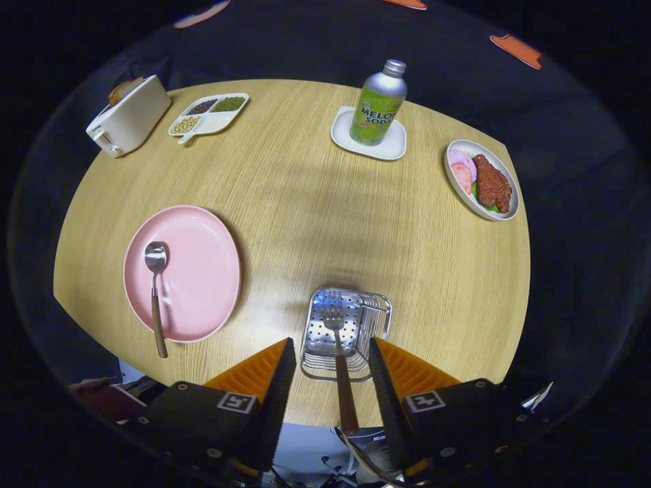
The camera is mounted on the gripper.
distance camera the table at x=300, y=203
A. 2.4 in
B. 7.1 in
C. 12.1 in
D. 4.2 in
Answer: C
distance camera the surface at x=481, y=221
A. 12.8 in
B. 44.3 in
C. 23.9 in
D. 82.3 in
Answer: A
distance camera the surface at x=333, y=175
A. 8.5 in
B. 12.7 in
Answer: B
